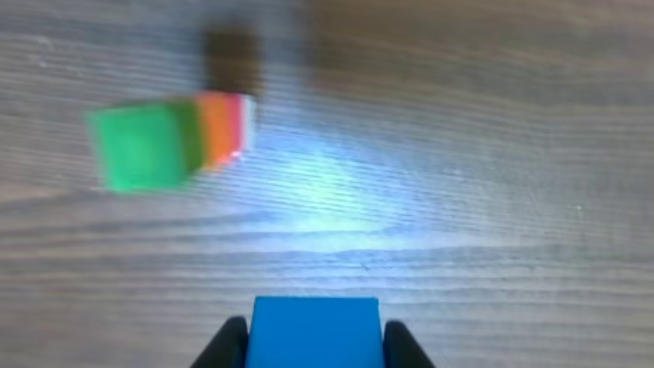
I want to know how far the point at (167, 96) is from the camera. about 24.1 cm
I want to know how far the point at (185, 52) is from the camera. about 23.5 cm
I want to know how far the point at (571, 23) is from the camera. about 22.3 cm
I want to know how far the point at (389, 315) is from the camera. about 27.2 cm
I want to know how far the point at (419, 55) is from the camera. about 23.0 cm
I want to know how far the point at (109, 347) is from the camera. about 29.0 cm
